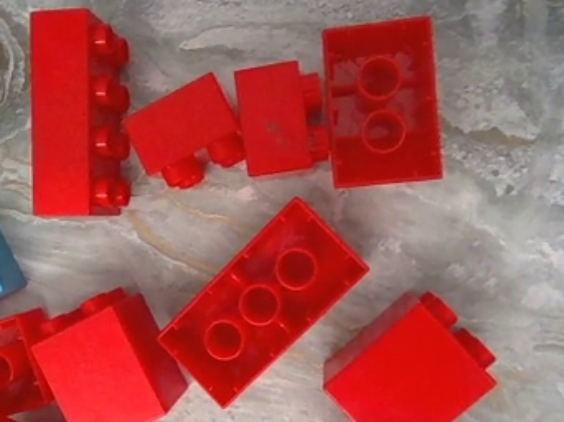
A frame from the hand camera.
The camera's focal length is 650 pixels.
**Question:** Not the pixel distance, the real one: how far is point <457, 396> from point <20, 253> (millimeters)?
**Answer:** 156 mm.

**Question:** Which of point <150, 203> and point <457, 396> is at the front, depth-wise?
**Answer:** Point <457, 396>.

**Question:** camera to the red legos seen at <261, 300> distance pls
Report lengths in millimeters.
**Answer:** 203 mm.

**Question:** If I'm looking through this camera, how far away is point <15, 129> (millimeters)?
**Answer:** 228 mm.

**Question:** Give me the range from the camera to point <266, 304>. Report lengths in millimeters.
**Answer:** 203 mm.

